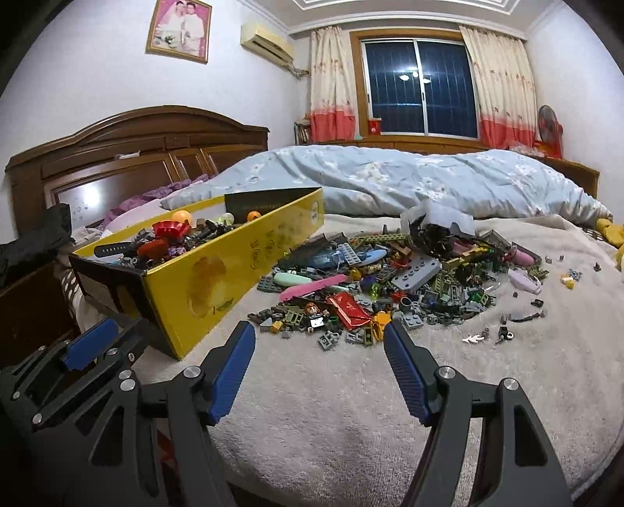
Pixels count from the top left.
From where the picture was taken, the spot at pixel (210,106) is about 54 inches away.
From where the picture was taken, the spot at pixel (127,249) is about 11 inches away.
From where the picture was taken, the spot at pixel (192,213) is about 22 inches away.
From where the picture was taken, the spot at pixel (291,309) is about 10 inches away.
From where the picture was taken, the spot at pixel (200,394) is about 3 inches away.
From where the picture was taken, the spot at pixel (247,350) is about 4 inches away.
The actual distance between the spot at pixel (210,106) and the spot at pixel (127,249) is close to 64 inches.
